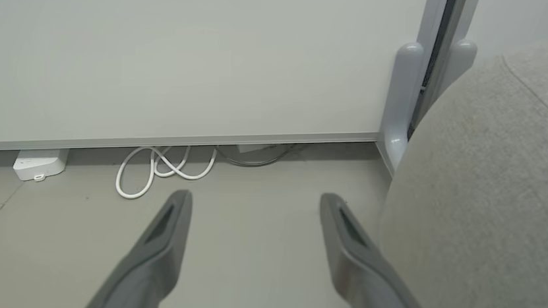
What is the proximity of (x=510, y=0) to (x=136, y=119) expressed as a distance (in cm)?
60.7

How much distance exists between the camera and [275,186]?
0.611 m

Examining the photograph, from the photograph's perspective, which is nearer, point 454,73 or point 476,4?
point 476,4

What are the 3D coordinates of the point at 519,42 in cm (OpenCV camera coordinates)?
(37.1, -16.8, 50.6)

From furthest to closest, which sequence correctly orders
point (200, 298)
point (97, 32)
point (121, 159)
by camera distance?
point (121, 159)
point (97, 32)
point (200, 298)

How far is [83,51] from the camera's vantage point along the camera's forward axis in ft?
1.643

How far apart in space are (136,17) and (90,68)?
0.123 m

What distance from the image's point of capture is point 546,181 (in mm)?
159

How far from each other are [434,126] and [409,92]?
296 millimetres

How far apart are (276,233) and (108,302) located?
474 millimetres

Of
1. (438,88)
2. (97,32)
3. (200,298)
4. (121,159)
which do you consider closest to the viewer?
(200,298)

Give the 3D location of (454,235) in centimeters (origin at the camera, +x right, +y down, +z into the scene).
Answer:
(11.6, 5.3, 20.8)

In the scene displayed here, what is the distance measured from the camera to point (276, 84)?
1.770 ft

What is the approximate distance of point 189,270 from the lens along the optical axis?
1.538ft

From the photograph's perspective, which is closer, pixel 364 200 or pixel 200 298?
pixel 200 298

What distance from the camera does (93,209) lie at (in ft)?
1.861

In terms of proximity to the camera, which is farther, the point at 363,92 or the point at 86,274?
the point at 363,92

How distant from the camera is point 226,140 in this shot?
0.607 m

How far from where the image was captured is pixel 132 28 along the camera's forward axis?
481 mm

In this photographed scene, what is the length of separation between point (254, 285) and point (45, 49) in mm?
486

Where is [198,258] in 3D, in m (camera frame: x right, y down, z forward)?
(-0.118, 0.163, 0.486)

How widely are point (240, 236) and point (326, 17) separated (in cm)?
35.5

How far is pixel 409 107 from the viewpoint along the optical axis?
0.562m
